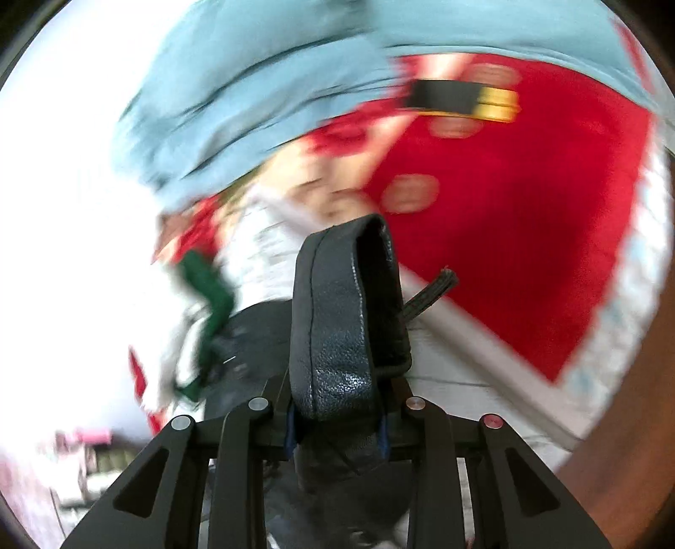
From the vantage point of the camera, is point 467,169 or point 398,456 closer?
point 398,456

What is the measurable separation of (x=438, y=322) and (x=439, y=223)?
8.2 centimetres

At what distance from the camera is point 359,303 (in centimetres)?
8.2

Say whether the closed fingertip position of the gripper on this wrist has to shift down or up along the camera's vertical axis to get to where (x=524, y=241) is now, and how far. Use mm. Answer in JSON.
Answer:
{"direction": "up", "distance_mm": 70}

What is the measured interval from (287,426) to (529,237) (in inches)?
7.69

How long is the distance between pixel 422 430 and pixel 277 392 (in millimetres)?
53

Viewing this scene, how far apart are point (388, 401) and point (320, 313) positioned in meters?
0.04

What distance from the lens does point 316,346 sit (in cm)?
8.6

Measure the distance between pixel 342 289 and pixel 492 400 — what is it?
0.15 meters

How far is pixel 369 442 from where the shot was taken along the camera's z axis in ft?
0.26

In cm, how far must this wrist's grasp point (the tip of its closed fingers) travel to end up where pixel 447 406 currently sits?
10.4

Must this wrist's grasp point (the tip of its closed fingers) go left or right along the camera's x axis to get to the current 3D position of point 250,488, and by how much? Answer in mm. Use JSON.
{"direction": "left", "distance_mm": 21}

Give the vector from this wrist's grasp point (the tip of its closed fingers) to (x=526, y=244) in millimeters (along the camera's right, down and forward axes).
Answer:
(142, -68, 20)

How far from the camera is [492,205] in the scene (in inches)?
6.68

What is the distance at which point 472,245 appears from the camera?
176 mm

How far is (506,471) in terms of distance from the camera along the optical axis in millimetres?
44

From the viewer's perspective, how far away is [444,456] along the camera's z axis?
53 mm

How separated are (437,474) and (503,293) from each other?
151 mm

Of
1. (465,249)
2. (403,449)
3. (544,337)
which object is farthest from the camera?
(465,249)

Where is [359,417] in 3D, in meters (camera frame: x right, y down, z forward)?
(0.009, 0.042, 0.076)

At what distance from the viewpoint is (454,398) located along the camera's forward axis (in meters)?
0.16

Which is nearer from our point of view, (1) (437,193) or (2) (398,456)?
(2) (398,456)

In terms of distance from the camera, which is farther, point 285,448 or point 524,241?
point 524,241

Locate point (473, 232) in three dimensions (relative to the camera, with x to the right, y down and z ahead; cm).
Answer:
(11.0, -4.3, 17.7)

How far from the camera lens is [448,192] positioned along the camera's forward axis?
195mm

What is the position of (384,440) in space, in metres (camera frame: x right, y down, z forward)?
(0.016, 0.047, 0.068)

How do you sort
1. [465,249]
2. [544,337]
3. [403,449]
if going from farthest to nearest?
1. [465,249]
2. [544,337]
3. [403,449]
